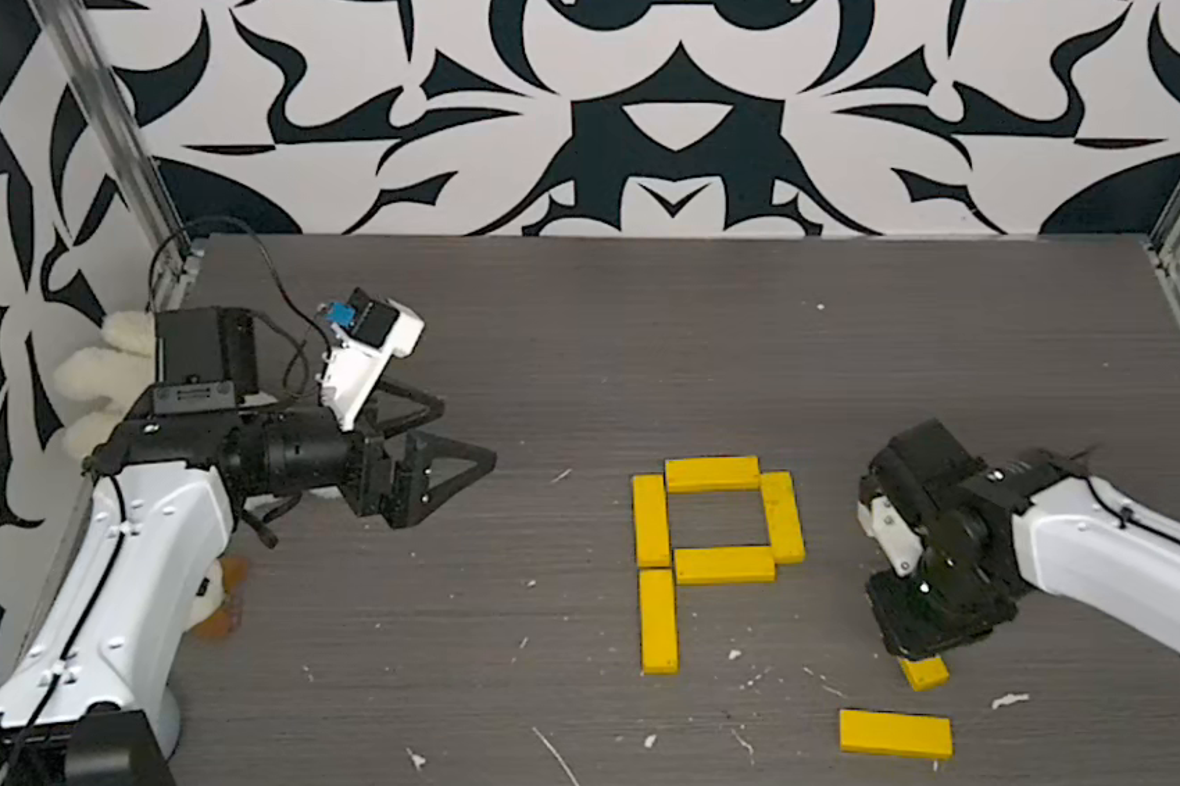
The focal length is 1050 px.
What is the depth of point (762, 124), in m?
1.157
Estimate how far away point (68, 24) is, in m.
1.008
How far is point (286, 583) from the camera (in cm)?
96.4
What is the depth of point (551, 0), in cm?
104.2
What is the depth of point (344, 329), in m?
0.714
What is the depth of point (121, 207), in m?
1.178
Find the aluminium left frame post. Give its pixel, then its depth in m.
(161, 233), 1.233 m
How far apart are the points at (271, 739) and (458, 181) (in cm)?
62.2
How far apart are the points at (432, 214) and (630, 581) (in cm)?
51.7
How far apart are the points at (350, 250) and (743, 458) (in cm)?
54.9
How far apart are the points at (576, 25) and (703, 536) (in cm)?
52.4
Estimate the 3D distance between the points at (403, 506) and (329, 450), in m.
0.064
